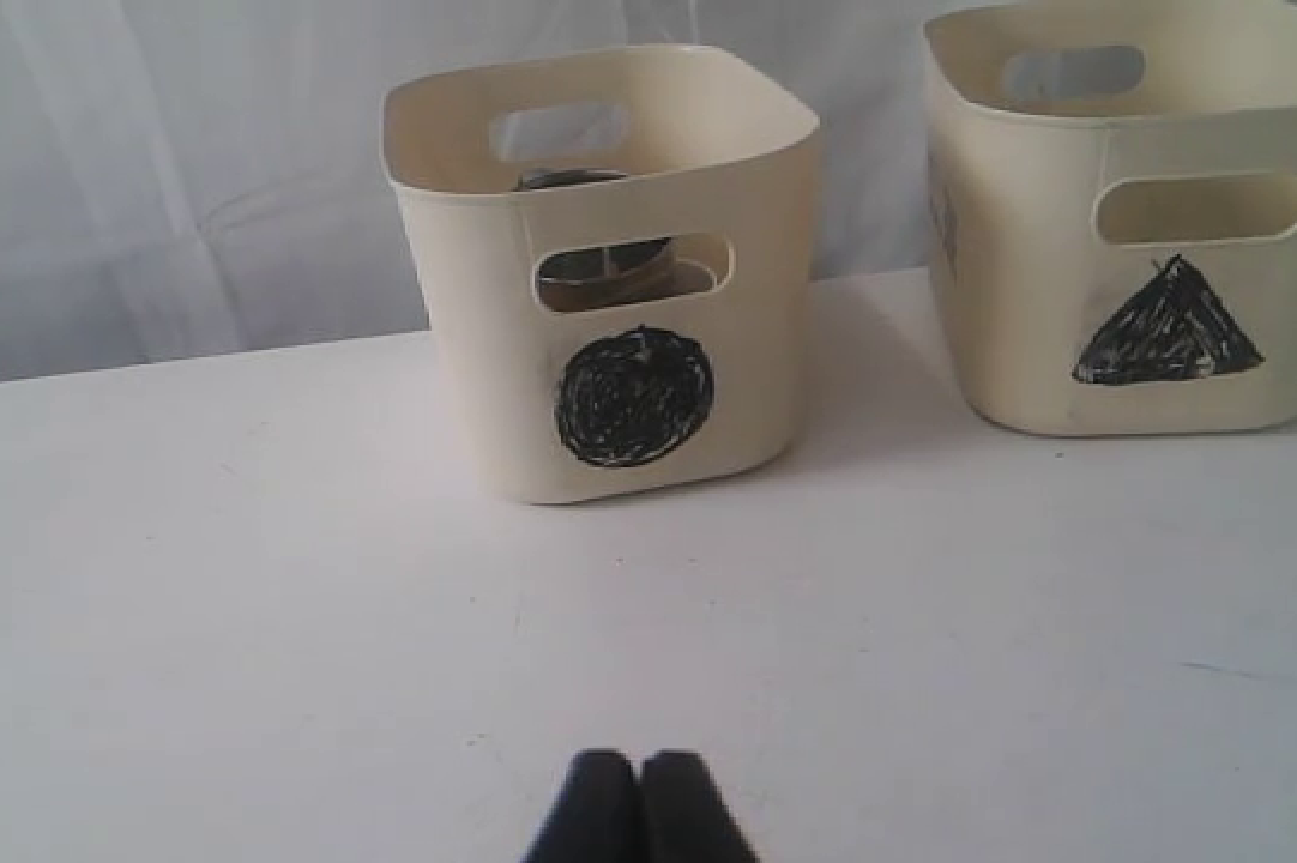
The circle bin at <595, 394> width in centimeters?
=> Around 15.8 cm across.
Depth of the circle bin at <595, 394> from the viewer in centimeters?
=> Approximately 48.6 cm.
